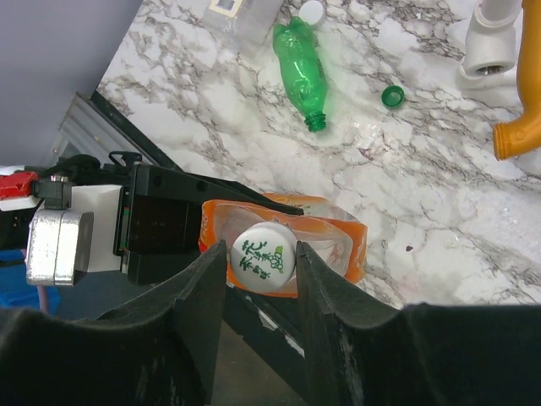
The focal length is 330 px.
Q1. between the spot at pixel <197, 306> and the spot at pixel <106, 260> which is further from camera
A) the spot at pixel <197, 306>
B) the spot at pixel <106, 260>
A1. B) the spot at pixel <106, 260>

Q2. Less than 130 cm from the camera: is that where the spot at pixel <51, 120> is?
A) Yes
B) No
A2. A) Yes

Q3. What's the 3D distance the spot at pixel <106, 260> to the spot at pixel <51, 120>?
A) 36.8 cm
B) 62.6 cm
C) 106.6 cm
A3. B) 62.6 cm

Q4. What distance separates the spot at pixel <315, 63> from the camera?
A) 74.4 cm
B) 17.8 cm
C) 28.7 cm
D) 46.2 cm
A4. D) 46.2 cm

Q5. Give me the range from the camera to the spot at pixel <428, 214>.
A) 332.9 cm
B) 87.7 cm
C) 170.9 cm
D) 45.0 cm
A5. D) 45.0 cm

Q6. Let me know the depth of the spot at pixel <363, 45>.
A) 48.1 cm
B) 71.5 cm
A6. A) 48.1 cm

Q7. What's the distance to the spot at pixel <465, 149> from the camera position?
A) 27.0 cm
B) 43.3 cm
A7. B) 43.3 cm

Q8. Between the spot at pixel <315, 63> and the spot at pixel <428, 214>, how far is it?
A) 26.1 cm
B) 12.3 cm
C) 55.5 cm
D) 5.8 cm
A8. A) 26.1 cm

